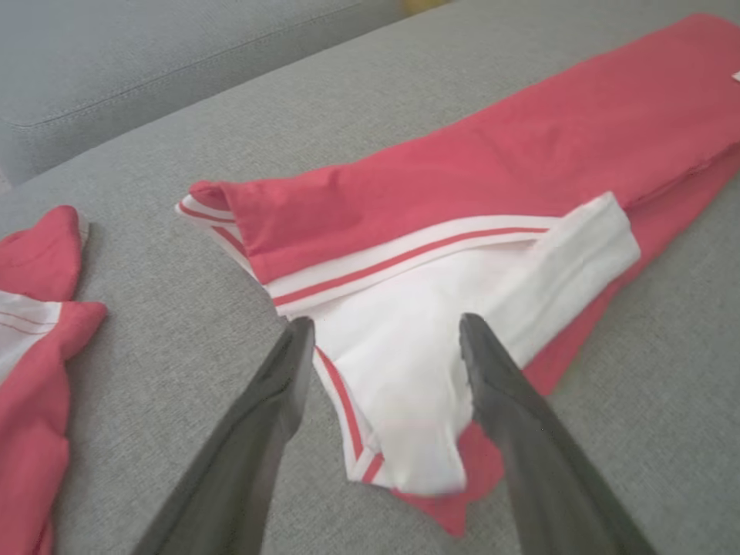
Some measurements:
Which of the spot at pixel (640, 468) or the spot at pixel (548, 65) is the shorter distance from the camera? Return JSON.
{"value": "spot at pixel (640, 468)"}
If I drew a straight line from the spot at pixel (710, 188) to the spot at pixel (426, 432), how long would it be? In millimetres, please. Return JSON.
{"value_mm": 219}
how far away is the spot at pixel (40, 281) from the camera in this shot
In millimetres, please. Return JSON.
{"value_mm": 188}
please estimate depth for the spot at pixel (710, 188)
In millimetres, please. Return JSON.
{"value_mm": 202}
